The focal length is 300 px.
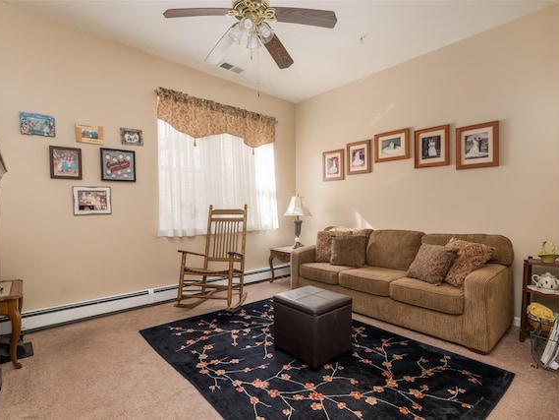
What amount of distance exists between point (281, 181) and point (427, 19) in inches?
108

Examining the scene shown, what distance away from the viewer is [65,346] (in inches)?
93.7

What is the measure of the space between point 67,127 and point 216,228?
1869mm

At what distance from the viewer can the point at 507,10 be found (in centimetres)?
271

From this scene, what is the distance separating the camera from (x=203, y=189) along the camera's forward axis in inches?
151

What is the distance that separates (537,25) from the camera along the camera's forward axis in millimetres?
2729

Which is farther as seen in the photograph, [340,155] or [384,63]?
[340,155]

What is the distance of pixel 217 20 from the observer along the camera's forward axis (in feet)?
9.01

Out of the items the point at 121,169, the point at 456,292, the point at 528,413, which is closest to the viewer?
the point at 528,413

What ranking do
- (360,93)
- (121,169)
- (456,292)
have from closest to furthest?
1. (456,292)
2. (121,169)
3. (360,93)

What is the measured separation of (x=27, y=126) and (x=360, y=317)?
362cm

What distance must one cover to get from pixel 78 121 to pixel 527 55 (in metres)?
4.27

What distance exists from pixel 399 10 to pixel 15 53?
3.41 m

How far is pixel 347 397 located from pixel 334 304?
23.1 inches

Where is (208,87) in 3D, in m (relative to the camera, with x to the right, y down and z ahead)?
(-0.93, -1.61, 3.91)

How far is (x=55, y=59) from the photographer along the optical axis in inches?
110

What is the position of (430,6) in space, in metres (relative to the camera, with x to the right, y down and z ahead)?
(1.29, -1.74, 2.62)

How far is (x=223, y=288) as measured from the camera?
3.23 meters

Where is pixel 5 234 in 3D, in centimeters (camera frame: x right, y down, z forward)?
(-239, 21, 255)

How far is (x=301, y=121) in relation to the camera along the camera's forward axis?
4.93m

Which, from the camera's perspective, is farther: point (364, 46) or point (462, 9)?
point (364, 46)

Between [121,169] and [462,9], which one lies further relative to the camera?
[121,169]

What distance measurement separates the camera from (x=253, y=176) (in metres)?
4.42
